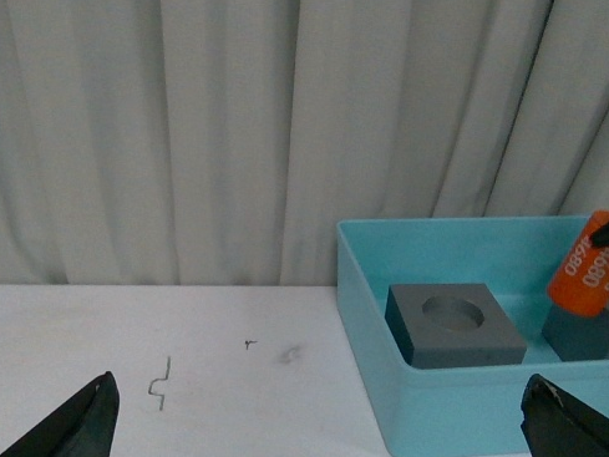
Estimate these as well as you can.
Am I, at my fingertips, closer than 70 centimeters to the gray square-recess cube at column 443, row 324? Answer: Yes
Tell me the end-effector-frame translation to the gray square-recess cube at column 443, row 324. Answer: 14.5 centimeters to the right, 18.1 centimeters down, 27.1 centimeters forward
